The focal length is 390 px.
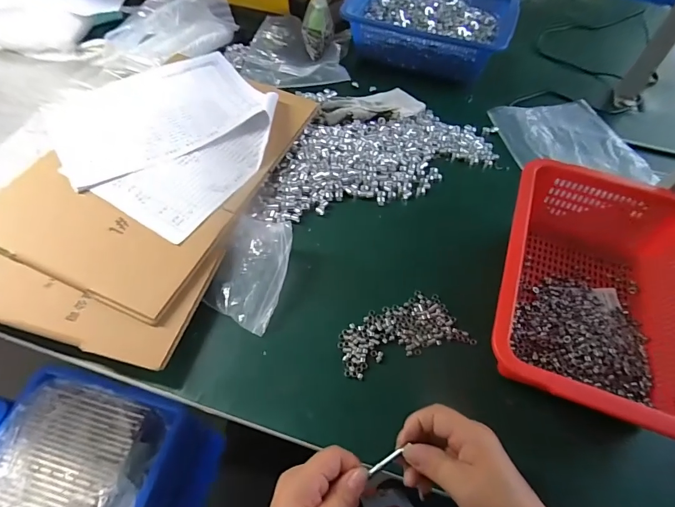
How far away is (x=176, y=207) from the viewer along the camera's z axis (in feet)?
1.697

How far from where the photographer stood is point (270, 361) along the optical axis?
17.74 inches

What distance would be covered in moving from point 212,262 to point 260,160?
0.553 feet

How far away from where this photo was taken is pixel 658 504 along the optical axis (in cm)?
37.6

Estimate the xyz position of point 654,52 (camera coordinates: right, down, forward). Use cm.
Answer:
(62.0, -39.2, 74.2)

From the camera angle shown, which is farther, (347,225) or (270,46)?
(270,46)

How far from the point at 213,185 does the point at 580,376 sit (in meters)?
0.504

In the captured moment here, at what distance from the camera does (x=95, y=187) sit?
0.523m

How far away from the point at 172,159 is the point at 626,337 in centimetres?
63.8

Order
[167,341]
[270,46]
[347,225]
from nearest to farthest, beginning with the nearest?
1. [167,341]
2. [347,225]
3. [270,46]

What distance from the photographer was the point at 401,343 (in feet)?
1.510

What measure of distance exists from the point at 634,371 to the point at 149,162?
26.20 inches

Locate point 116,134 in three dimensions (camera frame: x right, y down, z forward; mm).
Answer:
(-326, -175, 584)

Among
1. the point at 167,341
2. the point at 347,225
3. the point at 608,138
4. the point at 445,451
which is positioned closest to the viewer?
the point at 445,451

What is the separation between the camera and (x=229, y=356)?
1.487ft

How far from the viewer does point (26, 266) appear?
1.543 ft

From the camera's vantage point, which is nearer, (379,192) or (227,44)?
(379,192)

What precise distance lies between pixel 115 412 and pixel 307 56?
786mm

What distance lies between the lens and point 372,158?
0.619m

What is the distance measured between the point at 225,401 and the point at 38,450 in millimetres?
510

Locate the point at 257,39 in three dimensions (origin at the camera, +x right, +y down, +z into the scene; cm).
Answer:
(-16.2, -43.4, 79.6)

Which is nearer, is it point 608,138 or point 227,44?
point 608,138

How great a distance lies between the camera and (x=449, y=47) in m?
0.726
